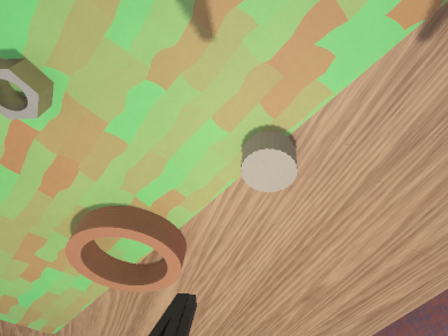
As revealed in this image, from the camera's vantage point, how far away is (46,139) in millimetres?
249

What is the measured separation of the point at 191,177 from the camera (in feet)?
0.839

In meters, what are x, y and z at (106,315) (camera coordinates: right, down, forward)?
(-0.145, 0.189, 0.428)

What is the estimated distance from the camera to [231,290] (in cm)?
36.2

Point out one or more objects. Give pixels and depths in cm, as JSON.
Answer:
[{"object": "nut", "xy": [8, 96], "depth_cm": 22.0}, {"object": "cap", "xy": [268, 161], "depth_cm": 20.9}]

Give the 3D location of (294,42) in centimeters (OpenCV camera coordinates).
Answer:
(4.3, -7.4, 17.7)

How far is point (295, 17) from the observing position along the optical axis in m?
0.169

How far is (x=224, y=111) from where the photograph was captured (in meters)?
0.213

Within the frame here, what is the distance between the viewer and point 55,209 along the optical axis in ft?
0.983

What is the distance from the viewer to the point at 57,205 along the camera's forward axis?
29.5cm

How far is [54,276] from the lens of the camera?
1.228 feet
